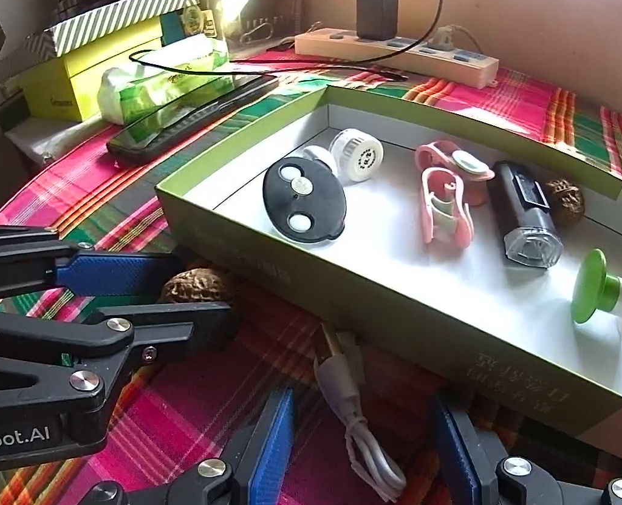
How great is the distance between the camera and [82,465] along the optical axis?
108 mm

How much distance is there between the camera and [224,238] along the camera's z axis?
15.0 cm

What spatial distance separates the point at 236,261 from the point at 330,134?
0.454 ft

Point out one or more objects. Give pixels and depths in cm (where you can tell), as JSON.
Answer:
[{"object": "walnut", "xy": [196, 284], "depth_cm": 13.5}, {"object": "black light", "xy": [527, 217], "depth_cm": 15.3}, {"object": "bundled white USB cable", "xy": [357, 423]}]

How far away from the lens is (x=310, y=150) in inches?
7.59

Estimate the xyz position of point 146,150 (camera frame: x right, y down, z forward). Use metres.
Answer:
(-0.126, -0.080, 0.258)

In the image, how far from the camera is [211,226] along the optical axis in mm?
151

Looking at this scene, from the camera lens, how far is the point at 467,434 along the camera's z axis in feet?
0.259

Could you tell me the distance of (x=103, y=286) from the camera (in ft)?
0.459

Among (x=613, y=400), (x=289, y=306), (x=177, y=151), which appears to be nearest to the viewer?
(x=613, y=400)

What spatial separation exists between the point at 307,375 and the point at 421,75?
356mm

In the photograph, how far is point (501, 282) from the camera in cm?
15.3

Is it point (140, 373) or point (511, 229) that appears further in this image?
point (511, 229)

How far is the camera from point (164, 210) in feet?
0.557

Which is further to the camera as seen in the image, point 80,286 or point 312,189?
point 312,189

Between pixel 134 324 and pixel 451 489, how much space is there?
102 millimetres

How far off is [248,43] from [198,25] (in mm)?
96

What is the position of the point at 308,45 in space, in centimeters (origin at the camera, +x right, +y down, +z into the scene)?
(-1.1, -27.4, 44.2)
